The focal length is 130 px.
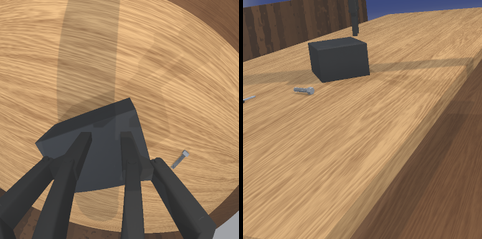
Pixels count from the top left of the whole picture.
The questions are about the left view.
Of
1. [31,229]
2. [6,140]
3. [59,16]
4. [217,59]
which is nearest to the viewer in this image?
[59,16]

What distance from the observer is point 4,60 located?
0.489ft

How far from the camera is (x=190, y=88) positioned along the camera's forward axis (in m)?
0.18

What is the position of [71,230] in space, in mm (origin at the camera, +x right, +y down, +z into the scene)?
(-199, 477, 369)

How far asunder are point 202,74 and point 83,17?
0.668 feet

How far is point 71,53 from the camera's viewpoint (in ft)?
0.52

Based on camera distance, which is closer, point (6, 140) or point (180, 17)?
point (180, 17)

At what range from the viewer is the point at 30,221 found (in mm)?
316

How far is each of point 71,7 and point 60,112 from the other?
0.17m

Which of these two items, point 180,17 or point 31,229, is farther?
point 31,229

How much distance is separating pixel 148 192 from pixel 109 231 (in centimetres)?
40.4

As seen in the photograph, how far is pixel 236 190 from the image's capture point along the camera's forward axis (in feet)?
4.40

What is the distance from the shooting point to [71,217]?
12.15 inches

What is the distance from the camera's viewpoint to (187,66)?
16.5 cm

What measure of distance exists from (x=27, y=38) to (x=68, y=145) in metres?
0.19

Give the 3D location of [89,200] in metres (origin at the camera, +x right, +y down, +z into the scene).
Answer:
(-0.073, 0.200, 0.265)

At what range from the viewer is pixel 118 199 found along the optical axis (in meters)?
0.26
